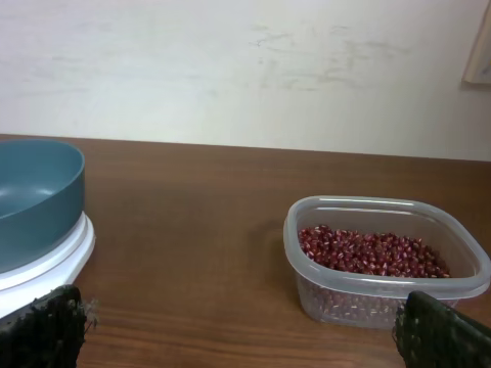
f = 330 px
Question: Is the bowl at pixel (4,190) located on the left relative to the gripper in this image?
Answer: Yes

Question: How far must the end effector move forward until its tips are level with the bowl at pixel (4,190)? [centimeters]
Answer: Roughly 25.3cm

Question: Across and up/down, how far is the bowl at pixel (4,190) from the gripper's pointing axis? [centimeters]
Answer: 26.8cm left, 8.7cm down

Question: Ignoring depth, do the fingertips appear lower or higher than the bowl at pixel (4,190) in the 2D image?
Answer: Lower

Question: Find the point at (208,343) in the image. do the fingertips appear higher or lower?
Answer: Higher

